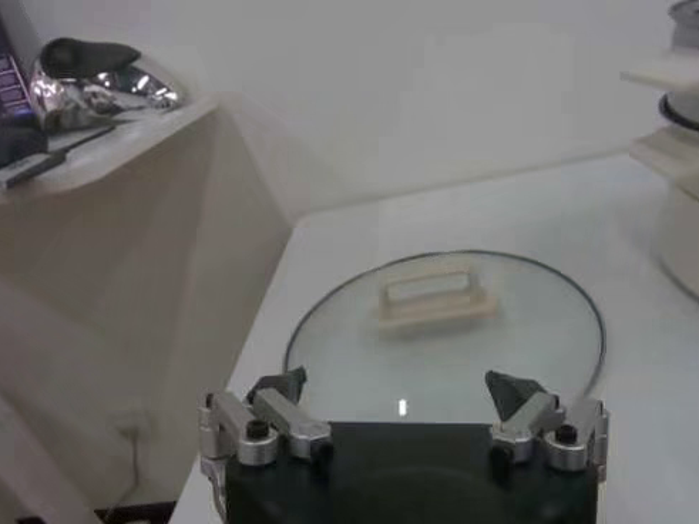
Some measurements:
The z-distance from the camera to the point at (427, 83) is 65.6 cm.
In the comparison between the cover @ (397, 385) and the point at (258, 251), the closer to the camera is the cover @ (397, 385).
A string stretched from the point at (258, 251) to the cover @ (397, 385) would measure 48.8 cm.
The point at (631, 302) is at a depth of 39.3 cm.
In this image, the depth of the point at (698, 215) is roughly 34.0 cm.
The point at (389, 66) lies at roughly 65.1 cm from the camera.
